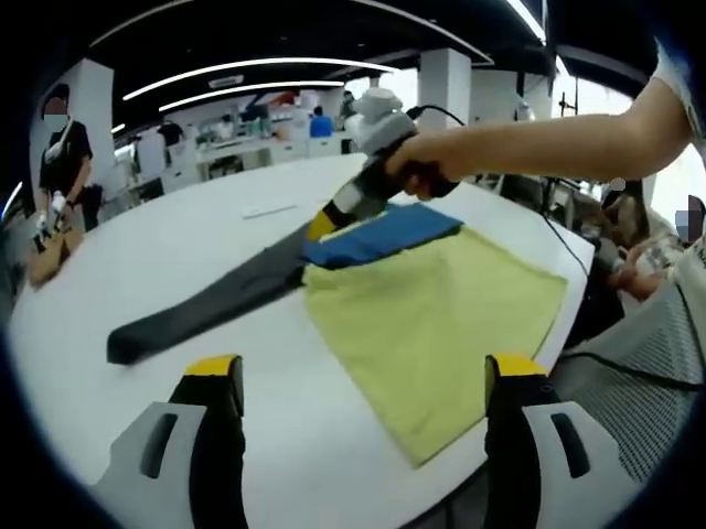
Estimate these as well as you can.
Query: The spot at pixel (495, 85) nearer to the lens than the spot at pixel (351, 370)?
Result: No.
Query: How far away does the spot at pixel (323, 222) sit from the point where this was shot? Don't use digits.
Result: Twenty-eight centimetres.
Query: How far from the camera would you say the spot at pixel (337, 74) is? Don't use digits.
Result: Four hundred ninety-two centimetres.
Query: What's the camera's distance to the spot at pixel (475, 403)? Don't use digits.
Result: Sixteen centimetres.
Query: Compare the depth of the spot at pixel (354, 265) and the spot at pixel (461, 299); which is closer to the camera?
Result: The spot at pixel (461, 299).
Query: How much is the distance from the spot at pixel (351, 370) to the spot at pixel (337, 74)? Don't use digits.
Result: Seven hundred eight centimetres.
